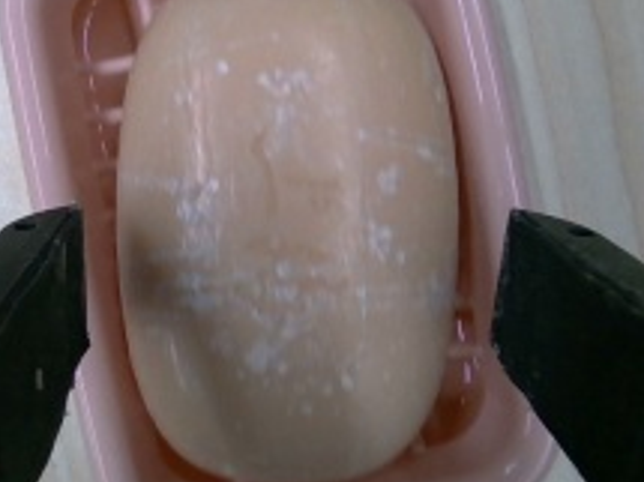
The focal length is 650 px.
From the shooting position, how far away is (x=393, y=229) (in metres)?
0.106

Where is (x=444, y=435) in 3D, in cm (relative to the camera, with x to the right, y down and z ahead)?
(2.3, 3.7, 13.3)

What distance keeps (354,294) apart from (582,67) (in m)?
0.085

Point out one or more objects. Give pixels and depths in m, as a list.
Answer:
- pink soap dish [43,22]: 0.106 m

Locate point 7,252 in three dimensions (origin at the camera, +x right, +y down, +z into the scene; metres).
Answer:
(-0.037, 0.002, 0.073)

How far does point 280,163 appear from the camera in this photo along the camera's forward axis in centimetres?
10.1

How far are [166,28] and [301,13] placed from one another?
2.3 centimetres

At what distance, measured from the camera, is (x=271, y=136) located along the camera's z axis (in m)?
0.101

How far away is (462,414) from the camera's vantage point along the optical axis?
0.134 metres

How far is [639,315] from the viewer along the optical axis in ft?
0.233

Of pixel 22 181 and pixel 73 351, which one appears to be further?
pixel 22 181

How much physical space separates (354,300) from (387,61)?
1.51 inches

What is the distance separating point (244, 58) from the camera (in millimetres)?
101

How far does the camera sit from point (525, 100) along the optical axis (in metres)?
0.151

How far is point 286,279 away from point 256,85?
0.031 metres

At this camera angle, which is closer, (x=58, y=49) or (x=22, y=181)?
(x=58, y=49)

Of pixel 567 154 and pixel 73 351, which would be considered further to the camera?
pixel 567 154

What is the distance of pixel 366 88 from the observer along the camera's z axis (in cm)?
10.3
